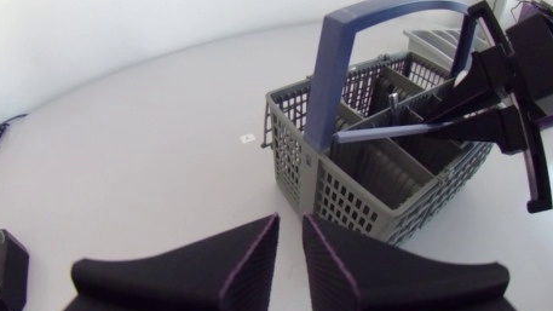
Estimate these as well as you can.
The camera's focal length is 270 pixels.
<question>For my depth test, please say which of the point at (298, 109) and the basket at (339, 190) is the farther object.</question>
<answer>the point at (298, 109)</answer>
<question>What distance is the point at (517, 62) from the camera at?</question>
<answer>12 cm</answer>
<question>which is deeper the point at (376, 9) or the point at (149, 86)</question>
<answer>the point at (149, 86)</answer>
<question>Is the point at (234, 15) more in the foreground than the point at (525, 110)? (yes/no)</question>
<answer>no</answer>
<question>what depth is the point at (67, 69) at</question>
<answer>49 cm</answer>
